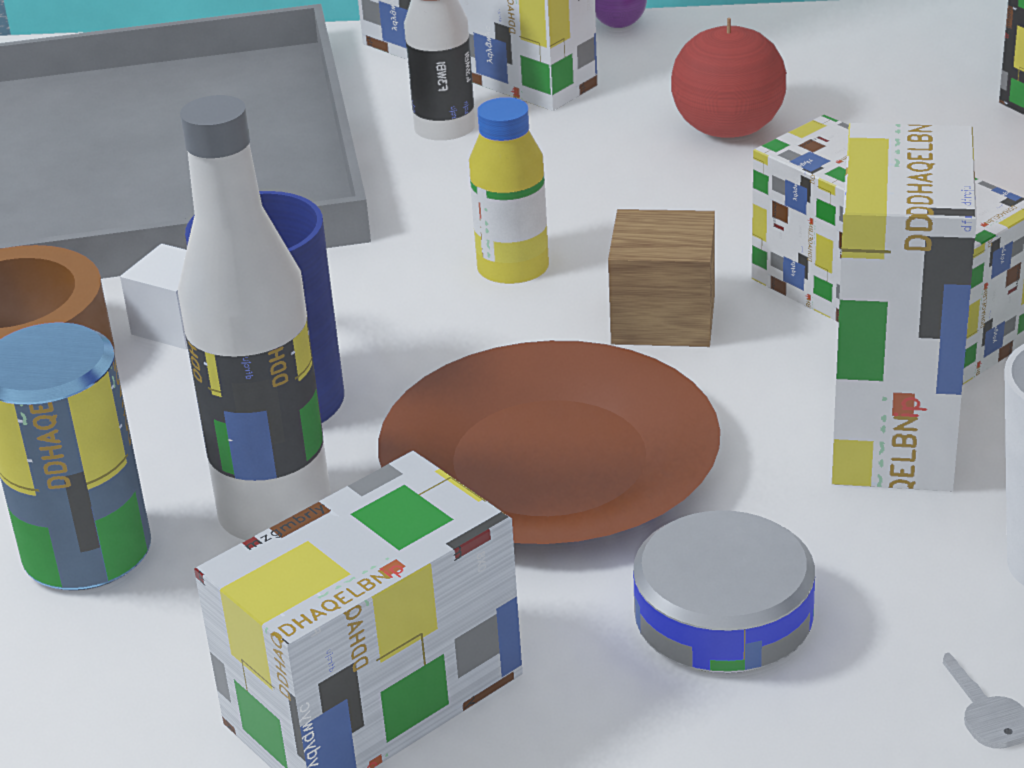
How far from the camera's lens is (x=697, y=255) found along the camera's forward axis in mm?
1128

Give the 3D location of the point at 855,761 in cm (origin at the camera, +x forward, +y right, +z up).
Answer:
(88.1, 15.0, -16.5)

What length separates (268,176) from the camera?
1345mm

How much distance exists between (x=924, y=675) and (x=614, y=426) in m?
0.240

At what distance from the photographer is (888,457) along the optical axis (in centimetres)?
102.6

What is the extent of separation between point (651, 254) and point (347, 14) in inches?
28.87

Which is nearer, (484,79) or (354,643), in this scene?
(354,643)

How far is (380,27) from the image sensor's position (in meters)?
1.490

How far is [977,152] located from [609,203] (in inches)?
9.75

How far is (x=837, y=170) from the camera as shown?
44.65 inches

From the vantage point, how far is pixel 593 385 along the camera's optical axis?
1.113 meters

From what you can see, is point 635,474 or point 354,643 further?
point 635,474

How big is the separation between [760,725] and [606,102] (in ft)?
2.037

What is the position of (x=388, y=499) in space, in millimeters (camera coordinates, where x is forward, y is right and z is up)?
(900, -55, -52)

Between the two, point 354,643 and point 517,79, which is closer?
point 354,643

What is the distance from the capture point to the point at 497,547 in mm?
887

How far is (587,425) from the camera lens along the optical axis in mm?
1091
